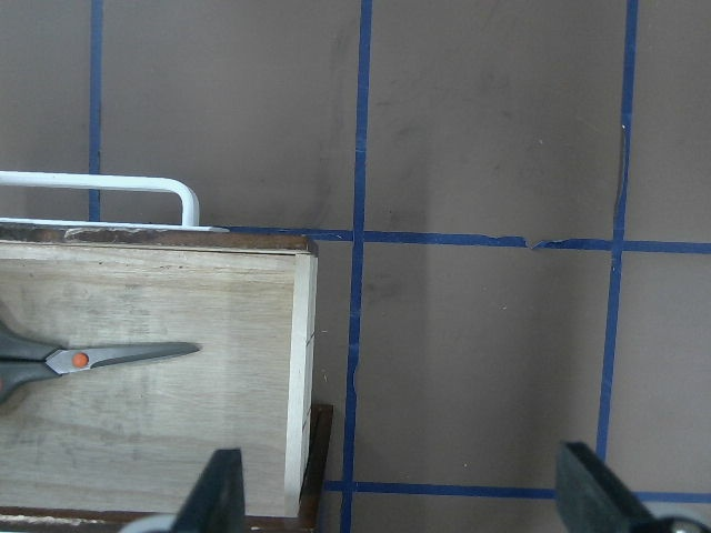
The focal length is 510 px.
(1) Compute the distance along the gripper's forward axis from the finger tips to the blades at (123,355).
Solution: ~7.3 inches.
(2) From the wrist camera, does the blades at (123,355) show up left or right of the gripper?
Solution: Left.
